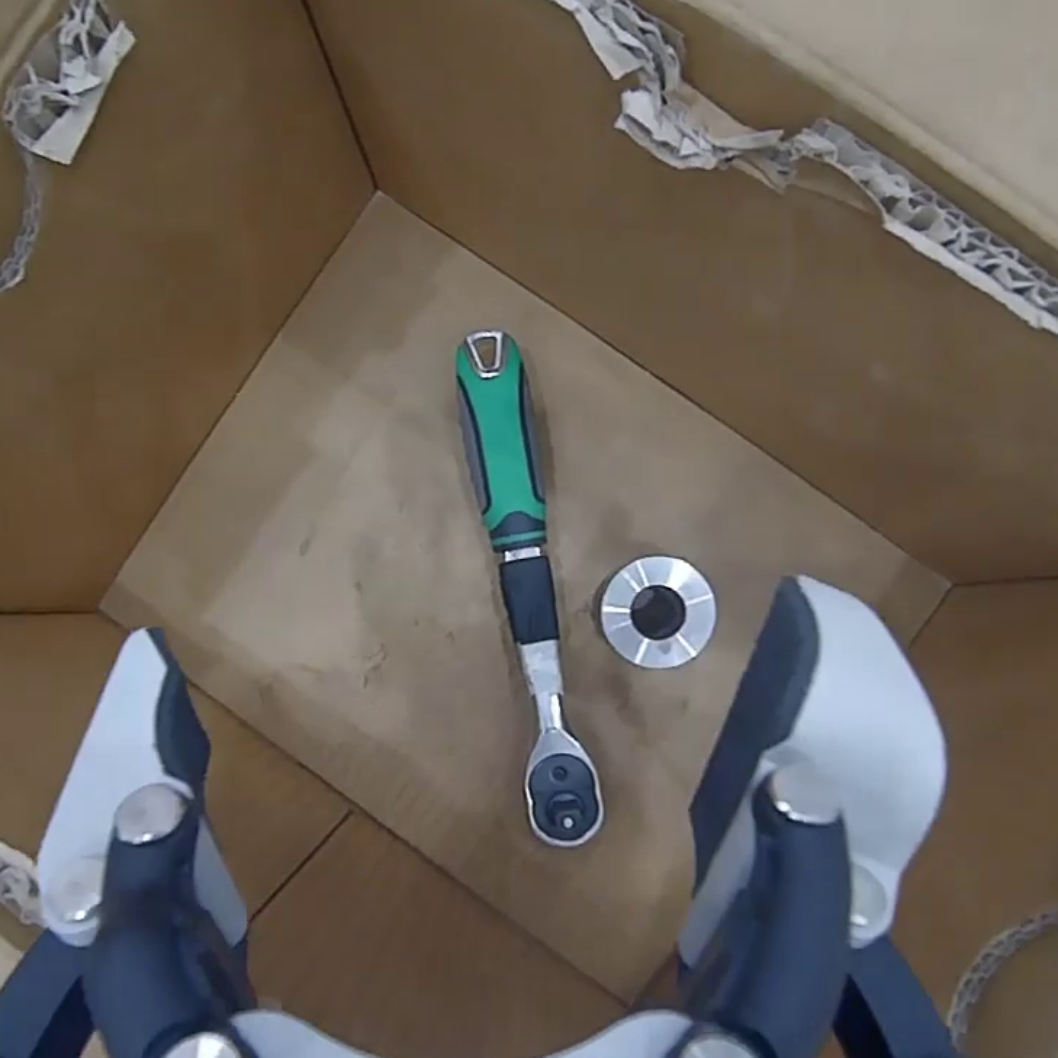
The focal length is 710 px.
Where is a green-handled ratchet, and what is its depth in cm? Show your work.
Location: (491, 373)
Edges: (482, 331), (571, 844)
Apparent span = √((571 - 482)² + (844 - 331)²) = 521 px
Physical span ≈ 20.3 cm
Distance from the camera = focal length × physical span / apparent span = 710 × 20.3 / 521 = 27.7 cm
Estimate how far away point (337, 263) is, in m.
0.30
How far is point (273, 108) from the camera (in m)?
0.22
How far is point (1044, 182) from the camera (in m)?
0.13
